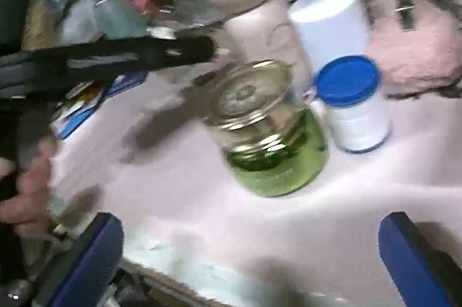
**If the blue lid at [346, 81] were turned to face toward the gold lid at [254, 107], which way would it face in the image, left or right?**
left

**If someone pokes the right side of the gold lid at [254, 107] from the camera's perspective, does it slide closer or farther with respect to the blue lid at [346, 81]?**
farther

